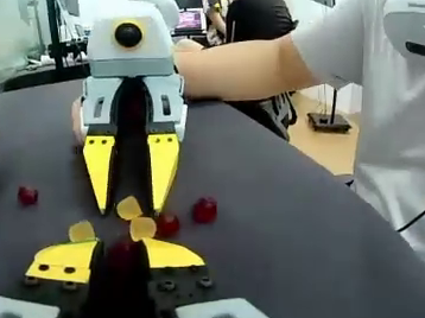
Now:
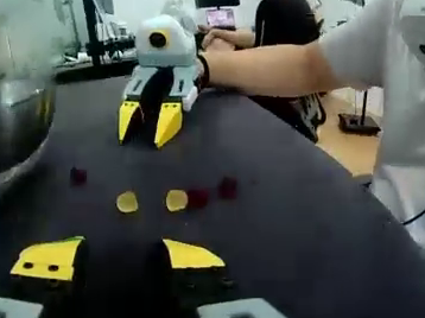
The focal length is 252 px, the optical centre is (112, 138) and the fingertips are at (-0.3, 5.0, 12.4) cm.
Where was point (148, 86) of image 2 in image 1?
[117, 100]
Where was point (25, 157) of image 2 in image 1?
out of view
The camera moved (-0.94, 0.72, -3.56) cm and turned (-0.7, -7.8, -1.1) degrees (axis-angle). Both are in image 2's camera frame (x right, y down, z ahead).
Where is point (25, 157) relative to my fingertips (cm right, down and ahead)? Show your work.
Match in image 1: out of view, so can't triangulate
Depth by eye ~ 17.4 cm
Right of the camera ~ -6.3 cm
Down from the camera ~ 1.4 cm
From the fingertips = (right, down, depth) - fingertips = (-6.3, 1.4, 17.4) - (-0.3, 5.0, 12.4) = (-6.0, -3.6, 5.0) cm
Between the fingers? no
